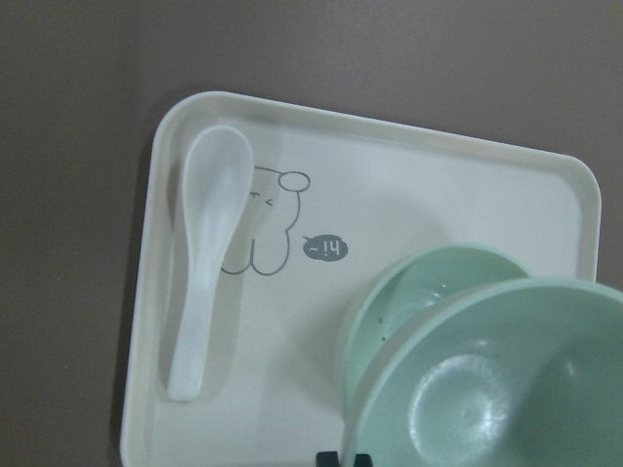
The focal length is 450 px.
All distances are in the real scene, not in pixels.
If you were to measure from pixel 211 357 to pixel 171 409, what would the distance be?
34 mm

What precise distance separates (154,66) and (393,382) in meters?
0.202

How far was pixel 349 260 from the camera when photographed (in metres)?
0.280

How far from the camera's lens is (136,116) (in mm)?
241

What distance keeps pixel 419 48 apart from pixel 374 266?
14.5 centimetres

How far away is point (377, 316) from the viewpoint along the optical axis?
0.891 ft

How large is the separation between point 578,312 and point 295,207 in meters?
0.153

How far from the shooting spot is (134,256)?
0.792 feet

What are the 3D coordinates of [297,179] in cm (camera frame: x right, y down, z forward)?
(-0.9, -3.4, 26.8)

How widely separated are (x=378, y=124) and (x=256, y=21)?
9.3 cm

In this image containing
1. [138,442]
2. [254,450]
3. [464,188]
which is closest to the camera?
[138,442]

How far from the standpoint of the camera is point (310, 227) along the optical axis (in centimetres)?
27.1

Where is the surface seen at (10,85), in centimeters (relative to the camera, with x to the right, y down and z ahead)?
(-14.9, -7.5, 22.3)

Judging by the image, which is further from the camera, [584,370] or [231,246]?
[231,246]

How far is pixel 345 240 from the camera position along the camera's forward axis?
278 mm

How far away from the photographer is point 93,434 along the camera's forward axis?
0.235m

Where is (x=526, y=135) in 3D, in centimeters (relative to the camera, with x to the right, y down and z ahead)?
(15.2, -7.2, 32.2)

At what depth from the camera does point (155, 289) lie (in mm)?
241

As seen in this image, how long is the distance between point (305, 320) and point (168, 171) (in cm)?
11.5

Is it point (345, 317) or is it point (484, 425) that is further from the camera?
point (345, 317)

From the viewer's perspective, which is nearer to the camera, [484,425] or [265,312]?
[484,425]

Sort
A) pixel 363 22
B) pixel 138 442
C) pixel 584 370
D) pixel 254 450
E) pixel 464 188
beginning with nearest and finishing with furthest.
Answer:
pixel 584 370 → pixel 138 442 → pixel 254 450 → pixel 363 22 → pixel 464 188

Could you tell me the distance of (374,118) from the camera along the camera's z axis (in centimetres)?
28.5
